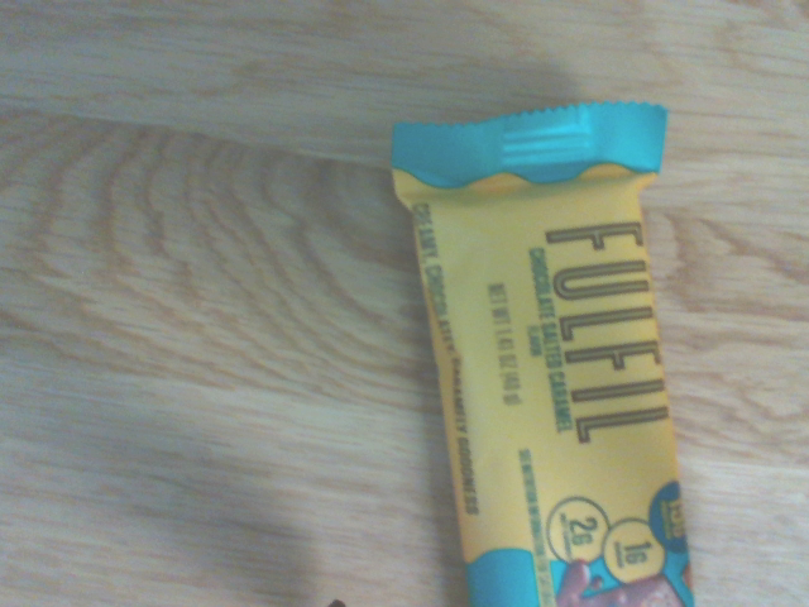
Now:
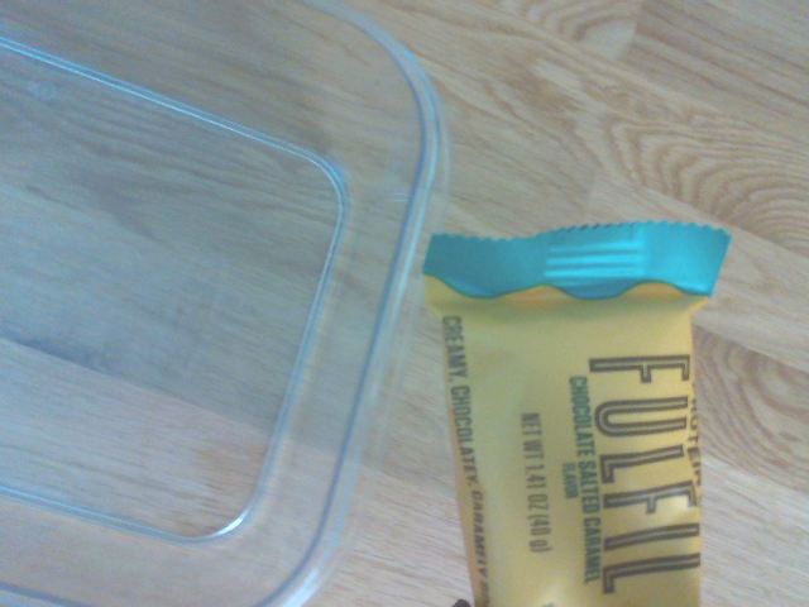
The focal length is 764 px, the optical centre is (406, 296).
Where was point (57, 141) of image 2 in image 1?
out of view
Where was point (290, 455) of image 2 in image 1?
out of view
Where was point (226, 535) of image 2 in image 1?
out of view
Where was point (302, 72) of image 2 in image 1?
out of view
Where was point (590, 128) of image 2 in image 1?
out of view
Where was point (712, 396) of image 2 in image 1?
[259, 274]
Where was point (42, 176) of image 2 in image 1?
out of view
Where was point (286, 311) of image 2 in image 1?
out of view
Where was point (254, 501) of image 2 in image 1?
out of view
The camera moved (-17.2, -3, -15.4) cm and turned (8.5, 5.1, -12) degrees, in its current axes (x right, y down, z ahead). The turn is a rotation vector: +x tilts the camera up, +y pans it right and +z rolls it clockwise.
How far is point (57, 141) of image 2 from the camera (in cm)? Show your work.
In image 1: out of view, so can't triangulate
Estimated depth ~ 27.7 cm
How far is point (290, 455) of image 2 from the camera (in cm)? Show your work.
In image 1: out of view, so can't triangulate
Estimated depth ~ 27.4 cm
